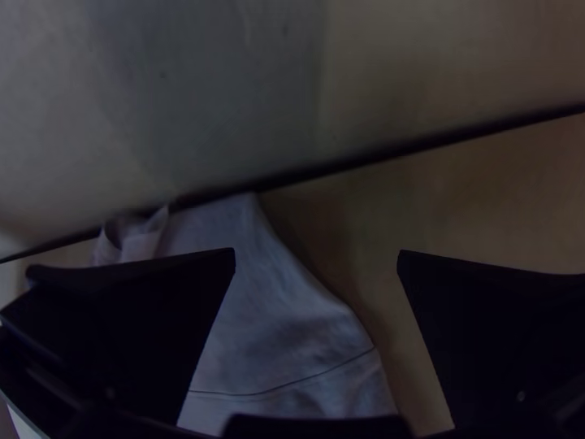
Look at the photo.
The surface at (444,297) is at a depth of 7.3 centimetres.
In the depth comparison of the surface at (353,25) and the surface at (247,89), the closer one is the surface at (353,25).
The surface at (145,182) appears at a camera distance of 17.4 centimetres.
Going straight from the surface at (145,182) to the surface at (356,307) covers 15.5 centimetres.
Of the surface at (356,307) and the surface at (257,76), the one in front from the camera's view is the surface at (257,76).
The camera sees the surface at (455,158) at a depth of 13.9 centimetres.
